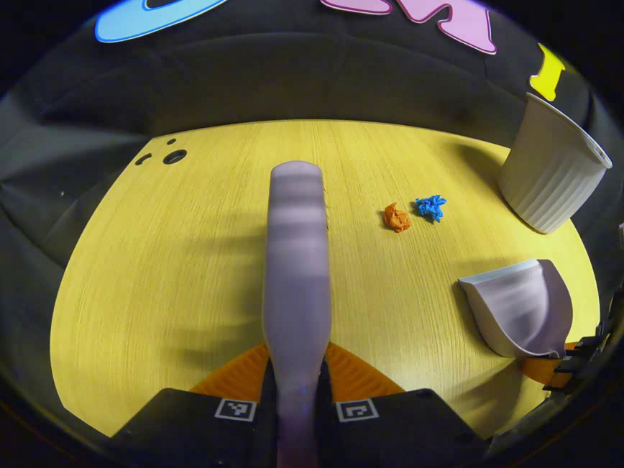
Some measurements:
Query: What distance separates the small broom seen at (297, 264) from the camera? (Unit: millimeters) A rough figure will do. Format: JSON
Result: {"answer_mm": 115}
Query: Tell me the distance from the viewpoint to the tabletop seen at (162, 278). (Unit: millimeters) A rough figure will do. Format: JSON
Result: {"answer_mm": 225}
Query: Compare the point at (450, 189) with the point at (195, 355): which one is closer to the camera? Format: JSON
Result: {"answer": "point at (195, 355)"}
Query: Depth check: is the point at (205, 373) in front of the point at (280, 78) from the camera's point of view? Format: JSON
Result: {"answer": true}
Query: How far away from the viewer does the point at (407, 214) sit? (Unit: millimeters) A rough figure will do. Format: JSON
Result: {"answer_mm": 304}
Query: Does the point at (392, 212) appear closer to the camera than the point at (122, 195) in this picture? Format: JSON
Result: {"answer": true}
